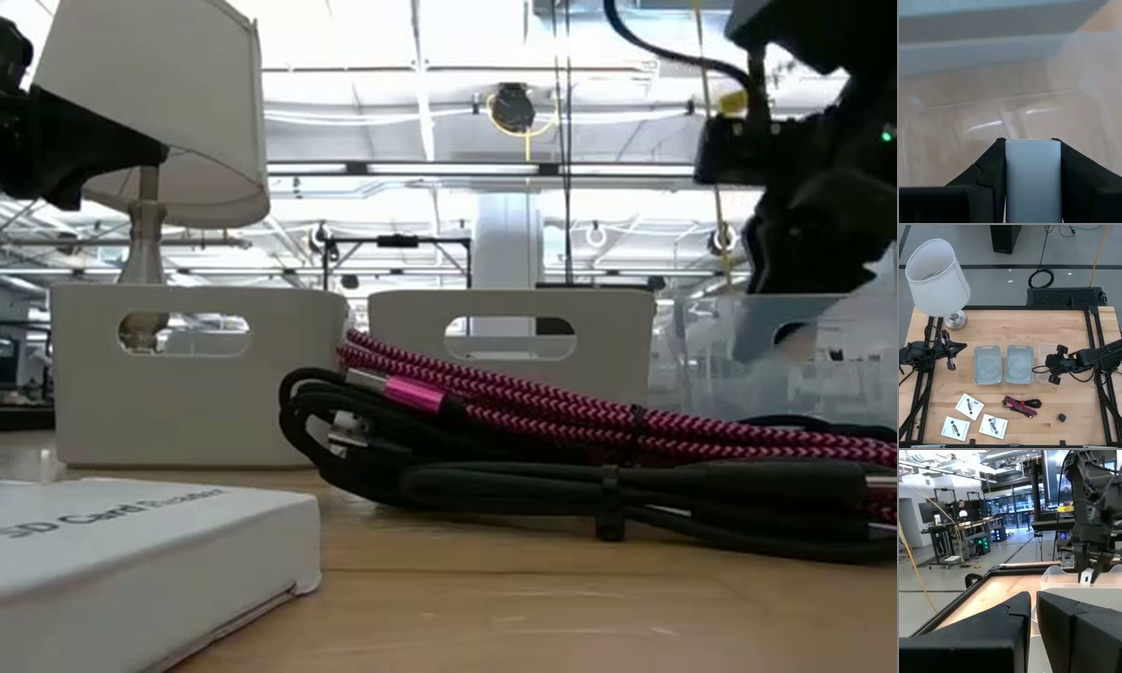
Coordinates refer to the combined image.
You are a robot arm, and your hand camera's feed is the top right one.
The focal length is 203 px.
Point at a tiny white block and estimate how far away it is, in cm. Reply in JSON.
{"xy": [1033, 176], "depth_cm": 8.0}
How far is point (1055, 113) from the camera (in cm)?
18.1
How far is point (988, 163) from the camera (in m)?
0.075
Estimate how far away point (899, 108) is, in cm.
16.1
